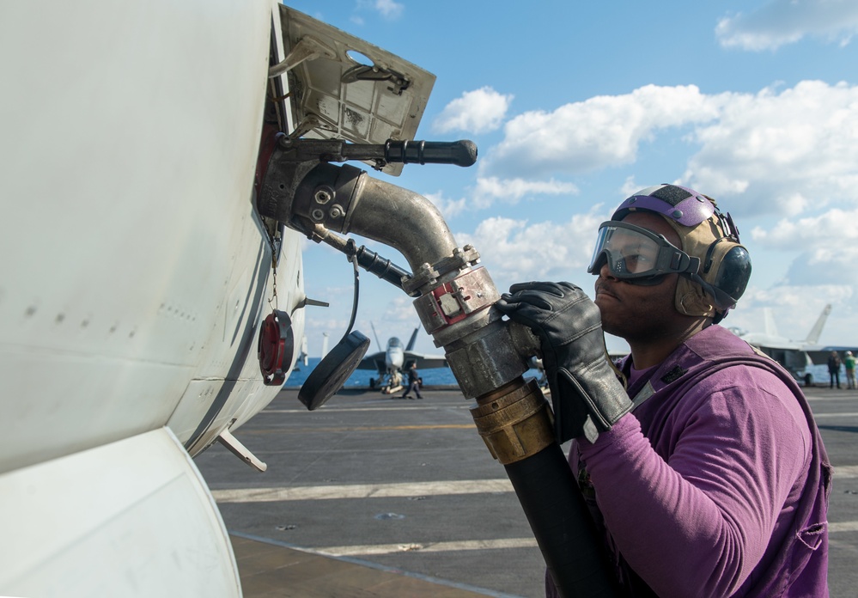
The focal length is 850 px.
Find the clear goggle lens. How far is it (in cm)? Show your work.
Pixel: (637, 253)
Endpoints: (596, 245), (698, 265)
Size in the image = √((698 - 596)² + (265 - 245)²) = 104 px
Physical size ≈ 16.6 cm
Distance = focal length · physical size / size in the image = 850 · 16.6 / 104 = 135.7 cm
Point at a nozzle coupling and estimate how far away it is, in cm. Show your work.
Pixel: (514, 421)
Endpoints: (509, 382), (518, 460)
Size in the image = √((518 - 509)² + (460 - 382)²) = 79 px
Physical size ≈ 11.2 cm
Distance = focal length · physical size / size in the image = 850 · 11.2 / 79 = 120.5 cm
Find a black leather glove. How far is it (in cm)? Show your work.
Pixel: (570, 356)
Endpoints: (536, 282), (603, 430)
Size in the image = √((603 - 536)² + (430 - 282)²) = 162 px
Physical size ≈ 22.1 cm
Distance = focal length · physical size / size in the image = 850 · 22.1 / 162 = 116.0 cm
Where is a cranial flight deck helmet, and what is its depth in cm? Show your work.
Pixel: (695, 260)
Endpoints: (602, 222), (746, 279)
Size in the image = √((746 - 602)² + (279 - 222)²) = 155 px
Physical size ≈ 24.9 cm
Distance = focal length · physical size / size in the image = 850 · 24.9 / 155 = 136.5 cm
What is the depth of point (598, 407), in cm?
111.6
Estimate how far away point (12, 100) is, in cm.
73.2
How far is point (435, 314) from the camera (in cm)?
122.6
